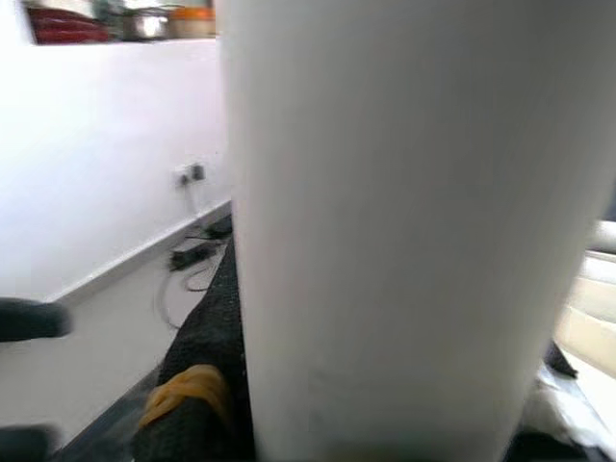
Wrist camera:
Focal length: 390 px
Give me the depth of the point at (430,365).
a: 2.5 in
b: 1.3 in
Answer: a
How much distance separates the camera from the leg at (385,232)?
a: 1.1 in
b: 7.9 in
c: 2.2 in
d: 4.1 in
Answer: c
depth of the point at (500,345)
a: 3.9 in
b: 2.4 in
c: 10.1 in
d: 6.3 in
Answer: b
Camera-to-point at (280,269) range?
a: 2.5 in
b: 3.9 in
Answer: a
